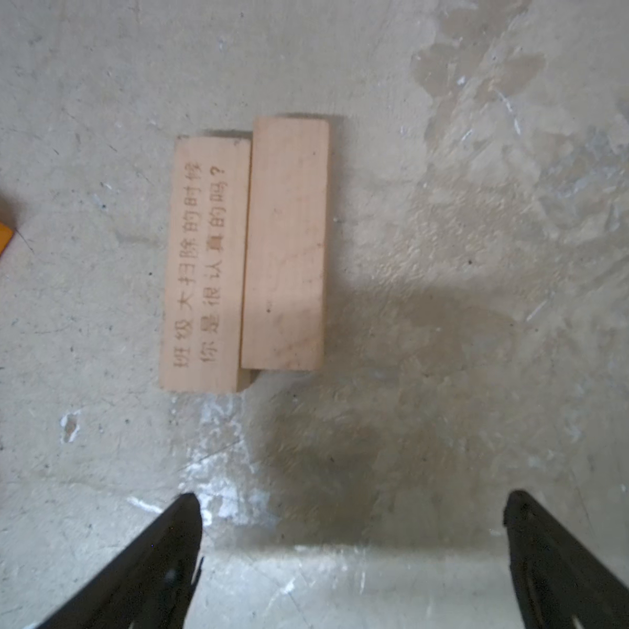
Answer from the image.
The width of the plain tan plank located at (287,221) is 1.0 in.
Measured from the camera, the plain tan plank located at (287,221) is 4.4 in away.
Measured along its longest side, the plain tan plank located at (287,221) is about 2.9 in.
